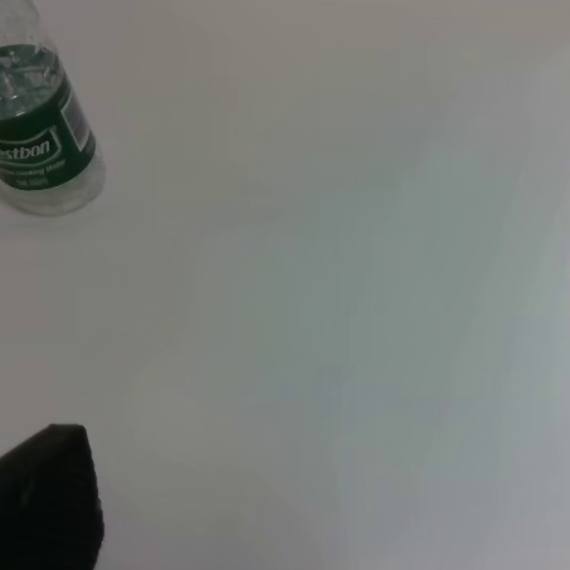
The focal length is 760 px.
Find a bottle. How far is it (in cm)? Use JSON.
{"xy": [37, 131], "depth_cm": 34.3}
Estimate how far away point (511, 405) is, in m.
0.36
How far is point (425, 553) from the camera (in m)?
0.32
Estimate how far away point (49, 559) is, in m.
0.10
